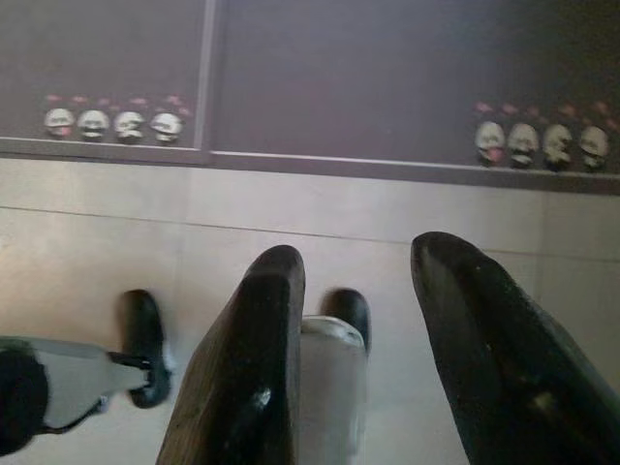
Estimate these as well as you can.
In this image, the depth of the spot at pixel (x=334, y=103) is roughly 0.627 metres.
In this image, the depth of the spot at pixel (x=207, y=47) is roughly 0.644 metres.
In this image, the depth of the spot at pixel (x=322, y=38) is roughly 0.627 metres.
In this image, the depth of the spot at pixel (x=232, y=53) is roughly 0.640 metres.
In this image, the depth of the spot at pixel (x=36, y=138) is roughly 0.675 metres.
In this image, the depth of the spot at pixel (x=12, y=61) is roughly 0.680 metres.
